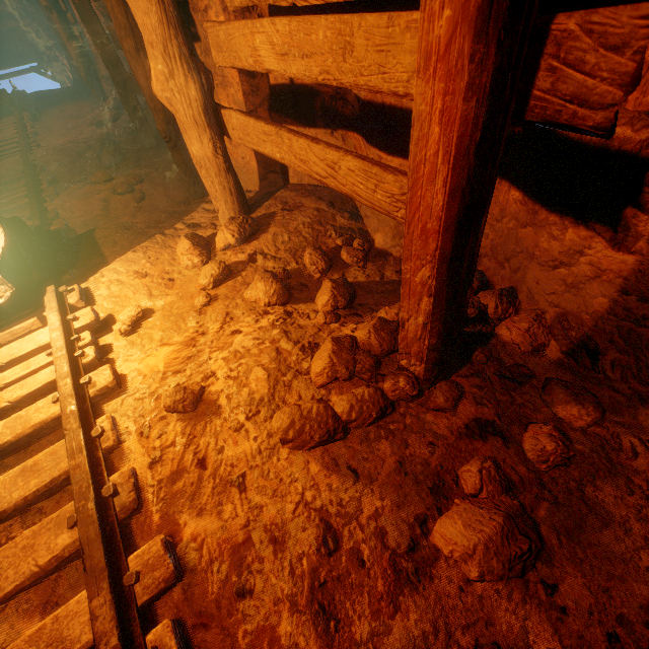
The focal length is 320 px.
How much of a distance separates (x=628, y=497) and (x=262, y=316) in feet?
7.20

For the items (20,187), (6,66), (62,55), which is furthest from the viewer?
(6,66)

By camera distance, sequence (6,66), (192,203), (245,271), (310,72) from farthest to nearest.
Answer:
(6,66)
(192,203)
(245,271)
(310,72)

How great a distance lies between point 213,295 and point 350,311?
1.20 m

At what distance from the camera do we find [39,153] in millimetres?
5605

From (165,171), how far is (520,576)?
567cm

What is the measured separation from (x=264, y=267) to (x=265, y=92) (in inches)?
66.6

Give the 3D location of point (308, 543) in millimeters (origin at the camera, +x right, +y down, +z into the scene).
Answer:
(-68, 952, 1413)

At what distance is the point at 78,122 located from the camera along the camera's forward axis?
769 centimetres

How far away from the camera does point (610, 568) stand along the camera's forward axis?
1282 mm

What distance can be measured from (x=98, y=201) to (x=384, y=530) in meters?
4.97

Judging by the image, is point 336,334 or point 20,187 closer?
point 336,334

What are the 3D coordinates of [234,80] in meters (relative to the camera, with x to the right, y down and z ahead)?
(-0.90, -2.45, 3.27)

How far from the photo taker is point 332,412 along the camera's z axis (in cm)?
160

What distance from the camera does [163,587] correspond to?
1359 mm

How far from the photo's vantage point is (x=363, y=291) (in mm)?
2592

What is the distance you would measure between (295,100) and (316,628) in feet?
11.7

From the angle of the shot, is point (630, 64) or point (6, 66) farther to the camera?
point (6, 66)

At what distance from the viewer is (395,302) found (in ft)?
7.98

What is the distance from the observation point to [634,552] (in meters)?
1.28

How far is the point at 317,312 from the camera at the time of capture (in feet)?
7.93

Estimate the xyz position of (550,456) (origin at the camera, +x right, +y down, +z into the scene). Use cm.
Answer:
(102, 60, 147)

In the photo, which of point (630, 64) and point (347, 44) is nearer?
point (630, 64)
